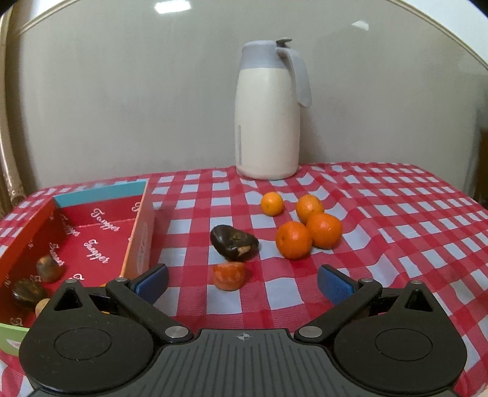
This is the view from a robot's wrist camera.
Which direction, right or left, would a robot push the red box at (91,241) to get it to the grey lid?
right
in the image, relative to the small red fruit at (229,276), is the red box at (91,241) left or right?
left
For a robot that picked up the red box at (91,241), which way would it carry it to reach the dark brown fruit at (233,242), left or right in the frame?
right
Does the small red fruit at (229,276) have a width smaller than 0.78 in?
no
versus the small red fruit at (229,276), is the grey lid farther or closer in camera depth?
farther
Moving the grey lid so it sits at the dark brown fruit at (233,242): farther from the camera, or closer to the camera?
closer
